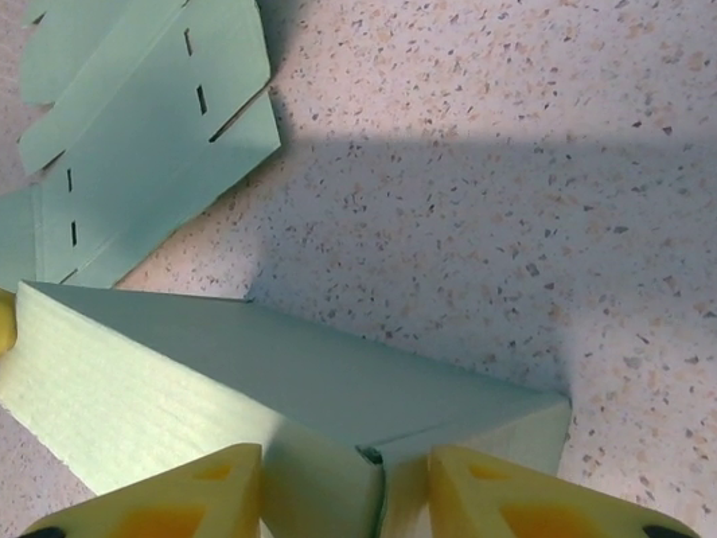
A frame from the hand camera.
Taking depth into account, what's the distance between the blank seen at (140, 125) and the box seen at (221, 367)? Use m. Return JSON.
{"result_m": 0.258}
Which one's further back, the blank seen at (140, 125) or the box seen at (221, 367)? Return JSON.
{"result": "blank"}
Am I right that the spot at (380, 234) is closer to the camera than the spot at (345, 417), or not? Return JSON.
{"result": false}
Tell which is farther away: the spot at (215, 205) or the spot at (593, 340). Return JSON.
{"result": "spot at (215, 205)"}
Depth check: which is nearer the camera, the spot at (336, 86) or the spot at (548, 371)? Return JSON.
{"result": "spot at (548, 371)"}
Is the spot at (148, 297) less than 0.09 m away from where the picture was taken? Return JSON.
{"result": false}
How far is the spot at (336, 86) located from the spot at (345, 417)? Use m. Return JSON.
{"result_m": 0.173}
